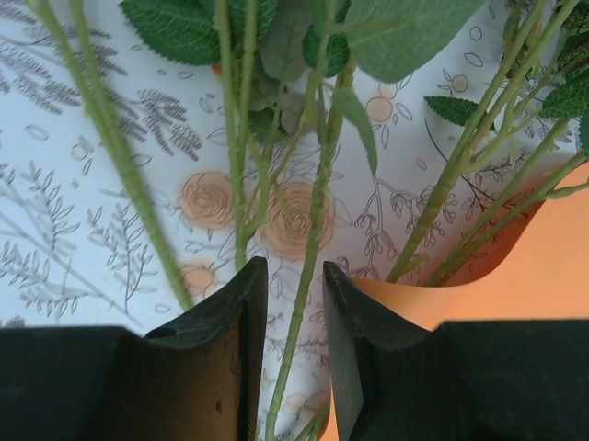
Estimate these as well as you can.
Point column 571, row 101 — depth?

Around 14.2cm.

What depth would a depth sensor at the camera report for point column 298, row 50?

Around 14.3cm.

What's the straight distance from point column 251, row 287 over to point column 85, row 301?

Around 10.2cm.

